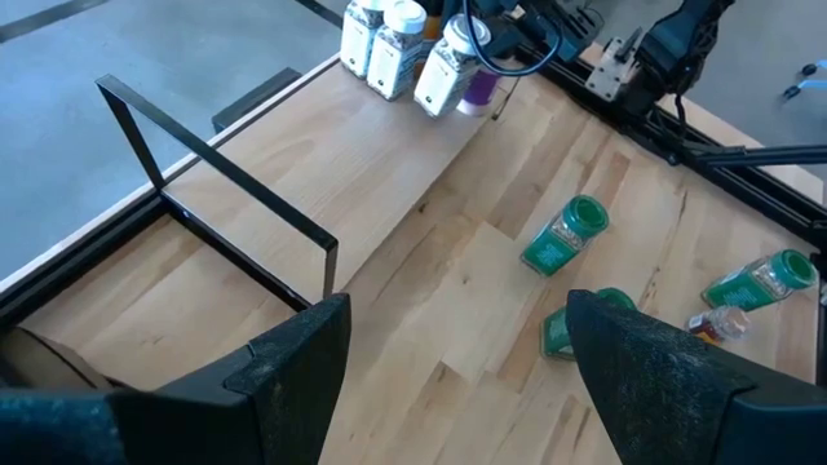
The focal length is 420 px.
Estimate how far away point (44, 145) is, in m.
1.270
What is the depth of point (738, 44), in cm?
273.9
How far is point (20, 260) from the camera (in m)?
1.098
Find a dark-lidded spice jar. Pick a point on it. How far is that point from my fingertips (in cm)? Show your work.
Where the fingertips would meet: at (454, 309), depth ≈ 11.0 cm
Dark-lidded spice jar: at (578, 224), depth ≈ 41.6 cm
Forward = object depth - fingertip depth = 41.6 - 11.0 = 30.6 cm
Right of the fingertips ≈ 15.1 cm
Down from the fingertips ≈ -3.1 cm
Straight-line distance = √(forward² + right² + down²) = √(30.6² + 15.1² + (-3.1)²) = 34.3 cm
